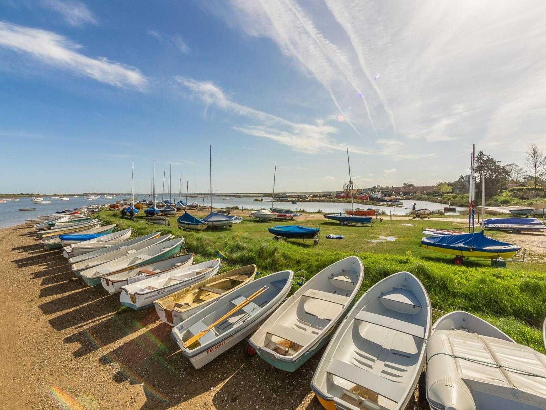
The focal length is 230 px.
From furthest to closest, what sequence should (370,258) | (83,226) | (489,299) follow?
(83,226)
(370,258)
(489,299)

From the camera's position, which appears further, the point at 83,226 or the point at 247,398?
the point at 83,226

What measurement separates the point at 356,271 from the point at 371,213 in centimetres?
2508

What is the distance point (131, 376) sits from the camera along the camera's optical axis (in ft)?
17.1

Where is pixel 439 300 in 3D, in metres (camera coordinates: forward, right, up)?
(6.97, 5.42, -3.10)

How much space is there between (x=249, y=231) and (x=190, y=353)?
18.7 metres

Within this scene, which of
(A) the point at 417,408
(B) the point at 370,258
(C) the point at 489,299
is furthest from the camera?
(B) the point at 370,258

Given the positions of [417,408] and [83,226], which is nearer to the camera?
[417,408]

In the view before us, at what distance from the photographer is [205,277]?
864 centimetres

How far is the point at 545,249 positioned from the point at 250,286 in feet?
60.0

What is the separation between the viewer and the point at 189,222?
80.8 ft

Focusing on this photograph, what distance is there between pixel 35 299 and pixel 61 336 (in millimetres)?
3996

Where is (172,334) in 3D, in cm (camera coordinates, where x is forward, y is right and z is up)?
(509, -218, -286)

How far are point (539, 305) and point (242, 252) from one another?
1117cm

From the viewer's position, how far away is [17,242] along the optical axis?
69.2 ft

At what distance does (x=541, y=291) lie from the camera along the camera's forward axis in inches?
244

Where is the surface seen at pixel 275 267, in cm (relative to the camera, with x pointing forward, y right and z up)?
(1076, 18, -302)

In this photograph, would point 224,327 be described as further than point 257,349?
Yes

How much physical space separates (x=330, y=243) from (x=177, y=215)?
32.0 metres

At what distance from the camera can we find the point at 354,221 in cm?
2591

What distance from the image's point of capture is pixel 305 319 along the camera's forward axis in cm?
589

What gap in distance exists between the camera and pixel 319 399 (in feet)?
11.7

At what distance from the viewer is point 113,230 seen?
21.1 meters
